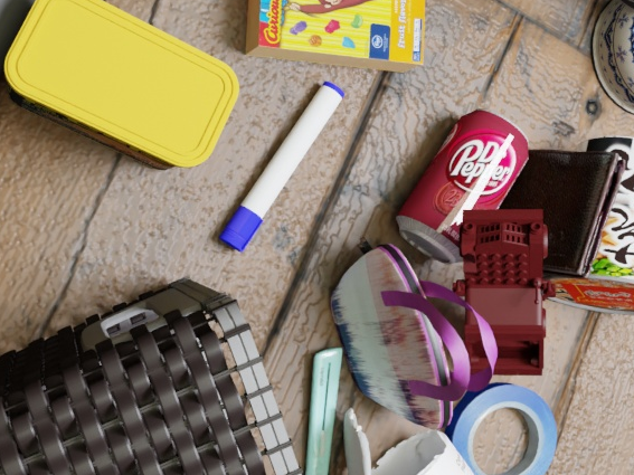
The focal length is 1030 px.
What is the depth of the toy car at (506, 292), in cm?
74.8
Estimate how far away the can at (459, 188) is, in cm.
79.6
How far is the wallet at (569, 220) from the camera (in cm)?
79.6
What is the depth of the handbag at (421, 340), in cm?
71.8
